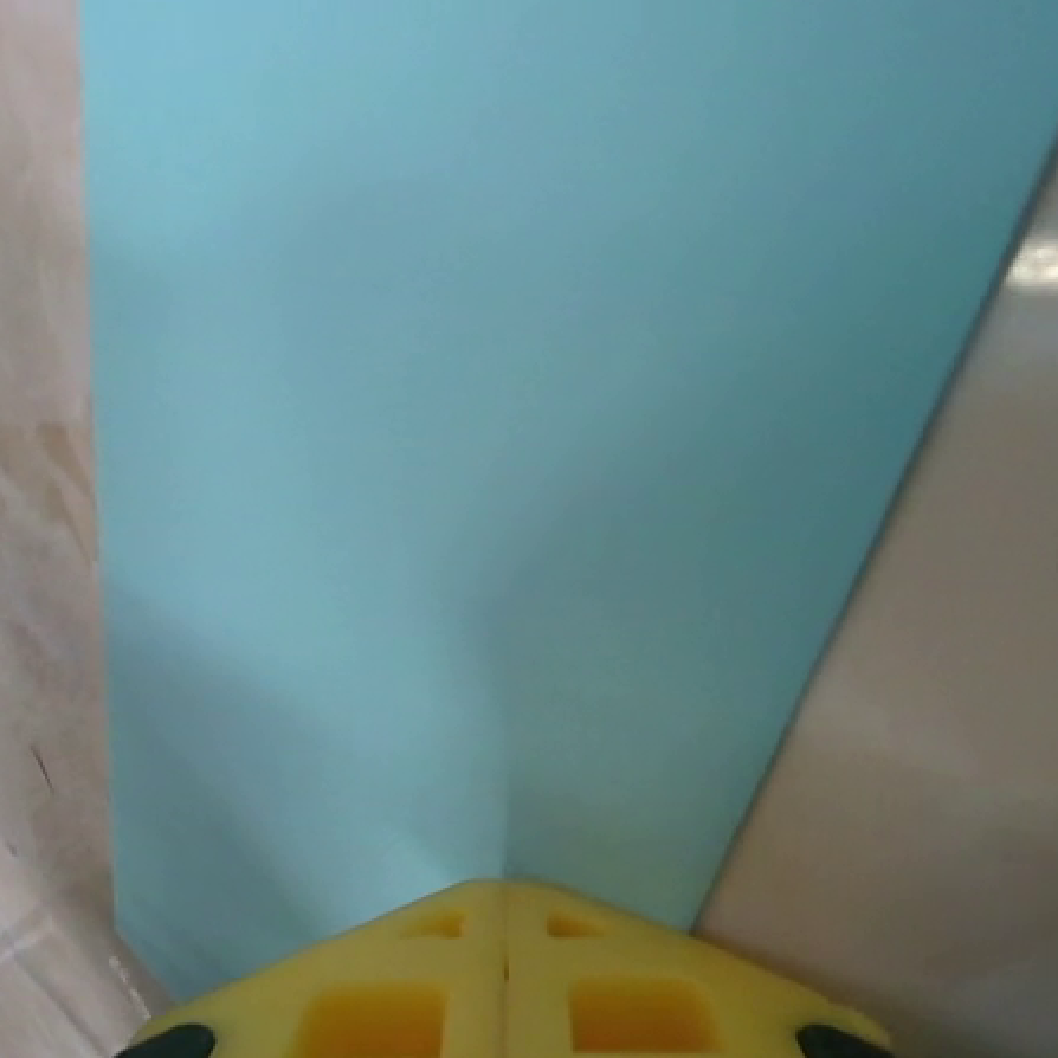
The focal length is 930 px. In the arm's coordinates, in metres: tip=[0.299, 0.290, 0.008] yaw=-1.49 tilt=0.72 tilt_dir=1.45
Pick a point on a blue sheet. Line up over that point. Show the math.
Blue sheet: at (531, 323)
Where the gripper would land: (514, 921)
Offset right in the image ~ 0.005 m
Offset up in the image ~ 0.059 m
Image right, in the arm's axes = (cos(yaw), sin(yaw)) = (cos(-1.49), sin(-1.49)) = (0.081, -0.997)
Image up, in the arm's axes = (-sin(yaw), cos(yaw)) = (0.997, 0.081)
Move = offset right * image right + offset up * image up = 0.005 * (0.081, -0.997) + 0.059 * (0.997, 0.081) = (0.059, 0.000) m
New position = tip + move = (0.299, 0.290) + (0.059, 0.000) = (0.358, 0.290) m
Length of the move = sqrt(0.059**2 + 0.000**2) = 0.059 m
Lined up already (within 0.02 m)? 0.059 >= 0.02, so no
